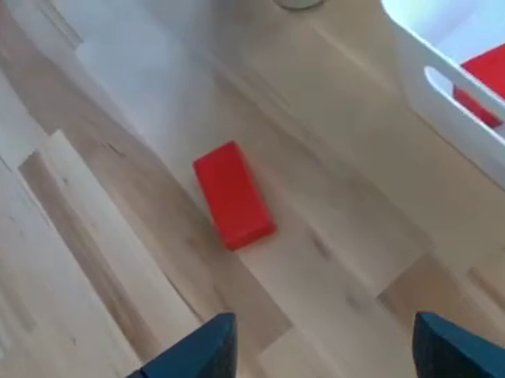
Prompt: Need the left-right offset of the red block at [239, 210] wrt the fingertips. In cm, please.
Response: Left by 3.9 cm

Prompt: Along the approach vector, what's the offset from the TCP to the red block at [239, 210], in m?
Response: 0.167 m

